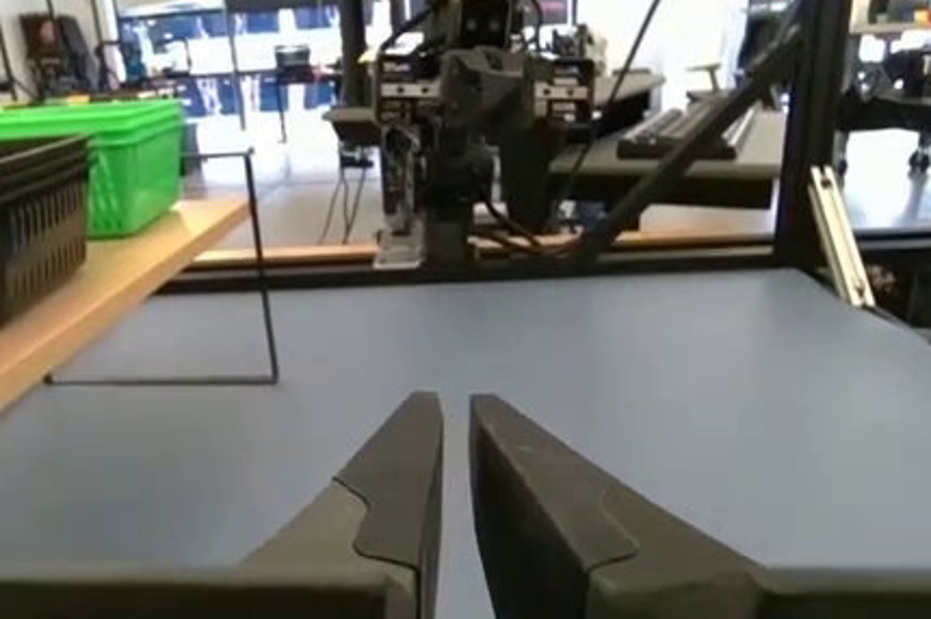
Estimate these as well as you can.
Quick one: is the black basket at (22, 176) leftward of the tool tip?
Yes
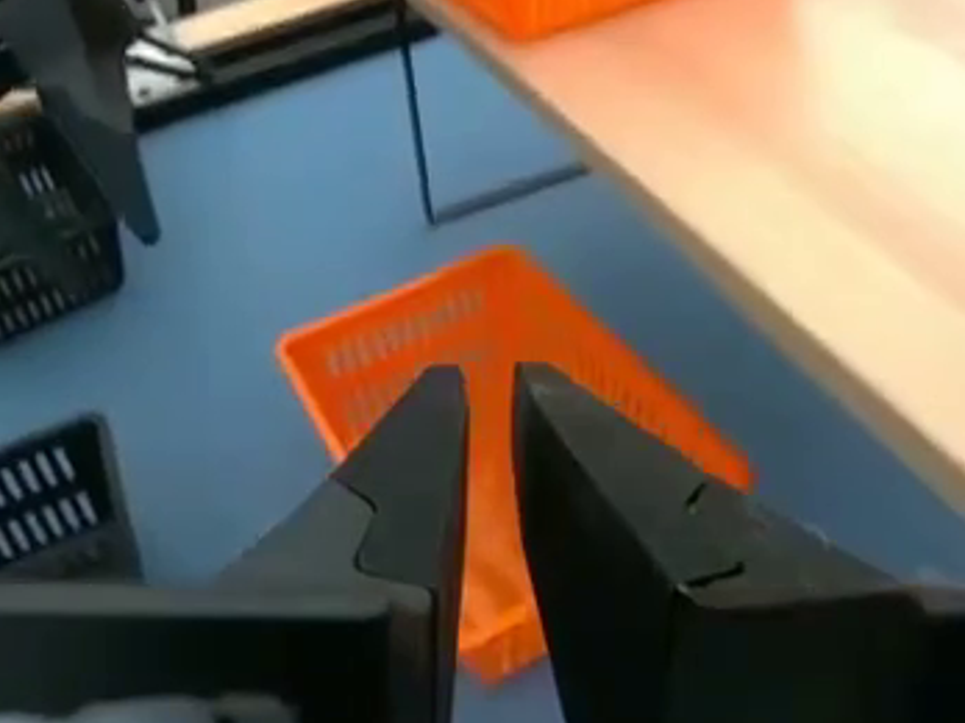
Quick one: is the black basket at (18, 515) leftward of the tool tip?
Yes
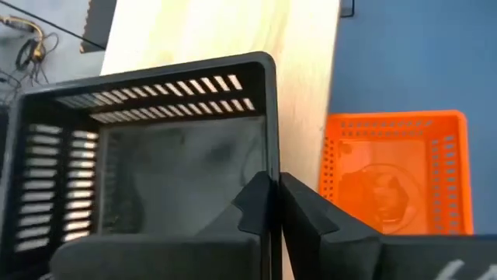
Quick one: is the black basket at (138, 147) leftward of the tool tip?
Yes
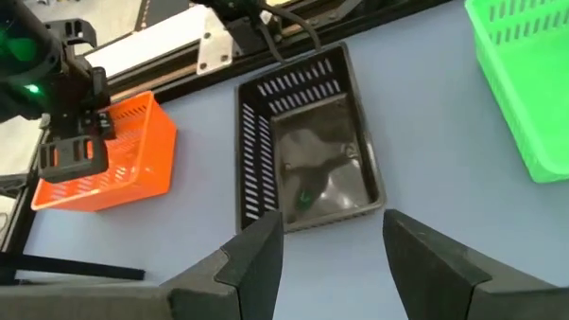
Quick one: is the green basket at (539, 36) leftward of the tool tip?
No
